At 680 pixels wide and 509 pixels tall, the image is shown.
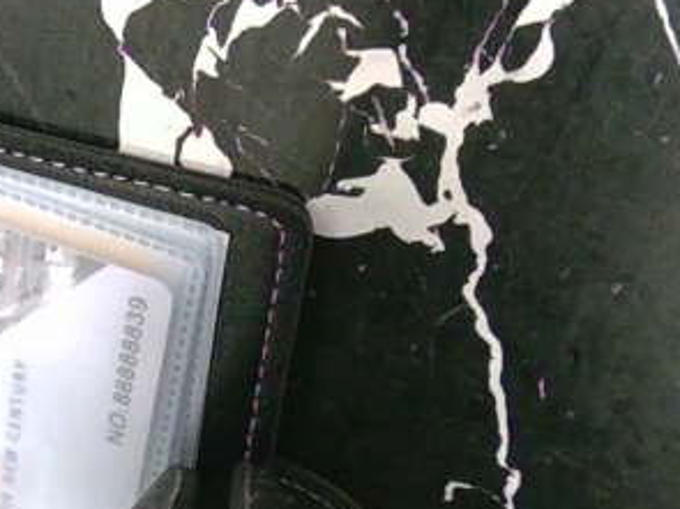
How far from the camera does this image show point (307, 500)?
14.8cm

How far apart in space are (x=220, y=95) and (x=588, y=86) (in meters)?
0.045

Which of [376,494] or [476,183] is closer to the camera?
[476,183]

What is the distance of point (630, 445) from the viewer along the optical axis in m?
0.134

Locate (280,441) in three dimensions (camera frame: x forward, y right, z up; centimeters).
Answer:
(14.7, -0.9, -2.8)

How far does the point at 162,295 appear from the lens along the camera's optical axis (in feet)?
0.443

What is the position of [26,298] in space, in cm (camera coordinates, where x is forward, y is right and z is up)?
(13.8, -4.4, -0.6)

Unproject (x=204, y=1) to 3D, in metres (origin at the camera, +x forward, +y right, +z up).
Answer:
(0.126, -0.017, 0.031)

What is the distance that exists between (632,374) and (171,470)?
0.207 ft

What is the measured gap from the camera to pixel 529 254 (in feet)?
0.419

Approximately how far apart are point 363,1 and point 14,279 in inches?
2.38

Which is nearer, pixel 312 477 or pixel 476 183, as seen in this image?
pixel 476 183

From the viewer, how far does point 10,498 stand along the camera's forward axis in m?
0.152

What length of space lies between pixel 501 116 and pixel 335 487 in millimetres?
60

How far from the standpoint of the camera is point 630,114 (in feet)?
0.391

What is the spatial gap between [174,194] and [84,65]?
21 millimetres

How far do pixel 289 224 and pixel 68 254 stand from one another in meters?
0.031

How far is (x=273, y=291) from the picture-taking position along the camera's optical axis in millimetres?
136

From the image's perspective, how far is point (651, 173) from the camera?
4.76 inches

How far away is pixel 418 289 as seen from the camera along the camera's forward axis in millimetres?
133

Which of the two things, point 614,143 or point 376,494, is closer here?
point 614,143
